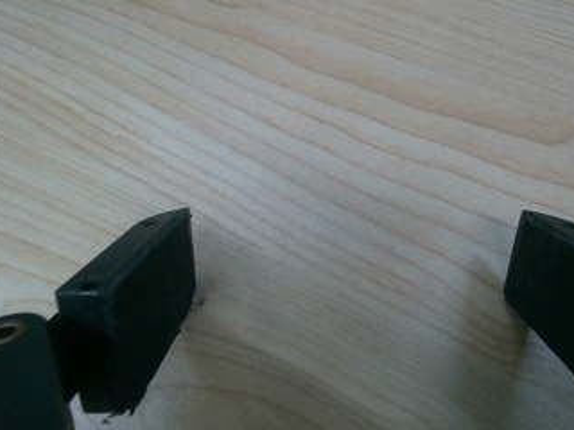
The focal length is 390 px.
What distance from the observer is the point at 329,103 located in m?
0.131

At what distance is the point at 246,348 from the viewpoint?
97mm

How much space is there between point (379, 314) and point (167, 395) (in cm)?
5.5

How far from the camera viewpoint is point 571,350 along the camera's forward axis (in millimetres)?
68

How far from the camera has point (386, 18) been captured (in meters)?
0.149

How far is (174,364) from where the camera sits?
97 mm

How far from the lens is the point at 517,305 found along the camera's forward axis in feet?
0.304

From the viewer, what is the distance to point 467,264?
10.2 cm

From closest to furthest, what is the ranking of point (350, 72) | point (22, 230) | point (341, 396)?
point (341, 396)
point (22, 230)
point (350, 72)

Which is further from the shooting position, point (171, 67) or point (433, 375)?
point (171, 67)

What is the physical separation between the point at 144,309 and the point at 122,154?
72 millimetres

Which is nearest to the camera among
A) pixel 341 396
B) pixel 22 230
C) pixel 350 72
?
pixel 341 396

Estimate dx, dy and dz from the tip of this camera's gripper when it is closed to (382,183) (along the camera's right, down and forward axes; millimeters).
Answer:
(13, -16, 4)

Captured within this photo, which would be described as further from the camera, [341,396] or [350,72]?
[350,72]

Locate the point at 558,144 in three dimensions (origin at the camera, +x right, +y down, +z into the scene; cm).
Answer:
(8.6, -2.3, 11.8)

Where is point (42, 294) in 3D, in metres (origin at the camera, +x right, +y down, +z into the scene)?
(-0.065, 0.021, 0.107)

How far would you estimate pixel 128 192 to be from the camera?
0.120 metres

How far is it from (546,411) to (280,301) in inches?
2.64

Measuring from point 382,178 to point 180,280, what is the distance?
0.215 feet

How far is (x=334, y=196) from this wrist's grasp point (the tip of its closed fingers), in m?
0.013

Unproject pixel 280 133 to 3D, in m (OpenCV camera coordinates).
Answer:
(-0.002, -0.026, 0.127)

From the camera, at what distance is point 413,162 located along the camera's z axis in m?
0.118

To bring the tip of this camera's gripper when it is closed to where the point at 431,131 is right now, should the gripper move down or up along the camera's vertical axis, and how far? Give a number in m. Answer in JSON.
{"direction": "up", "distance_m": 0.033}

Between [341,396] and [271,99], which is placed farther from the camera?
[271,99]

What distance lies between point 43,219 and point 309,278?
0.080 m

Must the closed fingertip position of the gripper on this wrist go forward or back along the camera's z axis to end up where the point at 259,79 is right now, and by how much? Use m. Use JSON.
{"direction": "forward", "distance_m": 0.027}

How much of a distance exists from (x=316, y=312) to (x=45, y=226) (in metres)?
0.082
